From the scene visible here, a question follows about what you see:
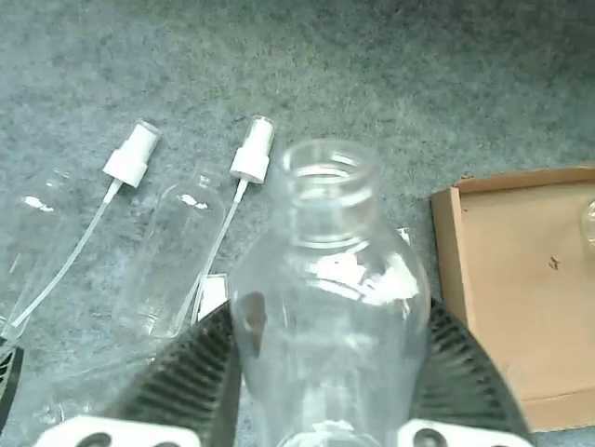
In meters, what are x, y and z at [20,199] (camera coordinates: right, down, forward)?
(-0.190, -0.016, 0.278)

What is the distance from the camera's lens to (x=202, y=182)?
285 mm

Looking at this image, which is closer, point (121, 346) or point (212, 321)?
point (212, 321)

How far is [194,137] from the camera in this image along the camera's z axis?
28.6 cm

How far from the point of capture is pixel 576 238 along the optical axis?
29.4 centimetres

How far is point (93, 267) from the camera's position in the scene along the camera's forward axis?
0.279m

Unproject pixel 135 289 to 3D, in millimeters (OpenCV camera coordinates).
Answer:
(-115, 43, 280)

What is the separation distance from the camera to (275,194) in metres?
0.286

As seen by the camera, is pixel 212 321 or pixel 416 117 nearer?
pixel 212 321

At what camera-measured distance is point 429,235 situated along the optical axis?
0.291m

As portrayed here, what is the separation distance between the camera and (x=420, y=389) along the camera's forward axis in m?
0.090

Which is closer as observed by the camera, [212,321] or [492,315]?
[212,321]

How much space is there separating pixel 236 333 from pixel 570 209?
27.6 cm

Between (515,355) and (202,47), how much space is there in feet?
0.988

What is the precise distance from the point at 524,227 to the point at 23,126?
348mm

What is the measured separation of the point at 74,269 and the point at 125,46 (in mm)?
154

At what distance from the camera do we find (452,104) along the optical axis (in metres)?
0.296

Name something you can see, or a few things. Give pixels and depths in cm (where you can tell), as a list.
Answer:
- clear bottle (325, 279)
- cardboard box (521, 307): 29.1 cm
